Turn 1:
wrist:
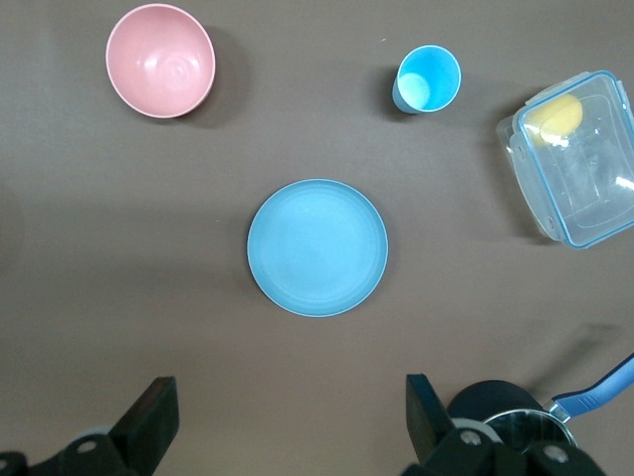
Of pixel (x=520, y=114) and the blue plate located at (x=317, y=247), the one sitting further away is the blue plate located at (x=317, y=247).
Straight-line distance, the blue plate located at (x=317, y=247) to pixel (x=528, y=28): 42.2 cm.
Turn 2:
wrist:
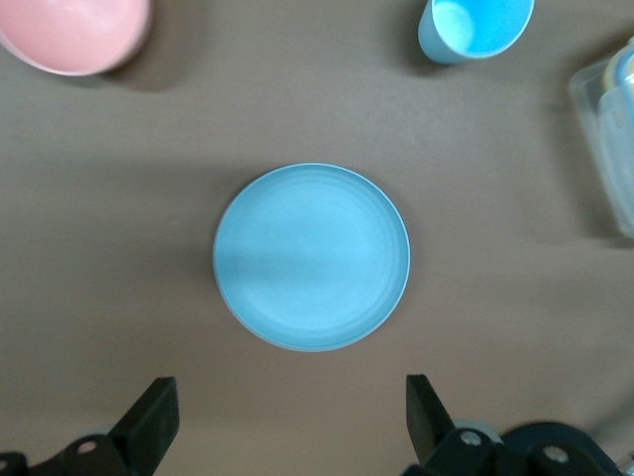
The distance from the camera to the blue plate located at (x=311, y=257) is 41.5 cm.
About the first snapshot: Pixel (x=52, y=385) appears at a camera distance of 59.6 cm.
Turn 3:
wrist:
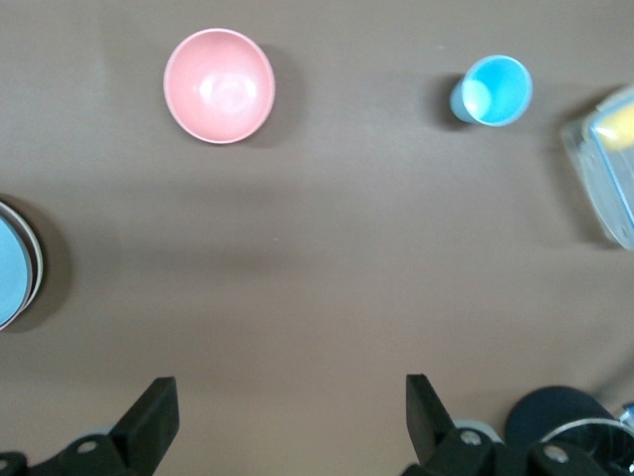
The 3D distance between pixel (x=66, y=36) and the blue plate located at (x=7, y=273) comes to 34.3 cm.
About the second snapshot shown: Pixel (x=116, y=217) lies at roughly 40.5 cm from the camera.
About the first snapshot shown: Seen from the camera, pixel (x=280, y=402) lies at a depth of 60.8 cm.
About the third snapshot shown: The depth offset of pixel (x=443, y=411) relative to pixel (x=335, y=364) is -48.4 cm.
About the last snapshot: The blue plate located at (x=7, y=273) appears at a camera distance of 56.1 cm.
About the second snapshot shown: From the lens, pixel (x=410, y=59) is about 37.3 cm away.
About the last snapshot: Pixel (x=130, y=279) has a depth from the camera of 58.5 cm.
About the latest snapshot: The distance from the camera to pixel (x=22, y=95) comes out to 53.6 cm.
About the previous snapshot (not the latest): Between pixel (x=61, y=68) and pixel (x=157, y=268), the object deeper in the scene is pixel (x=157, y=268).
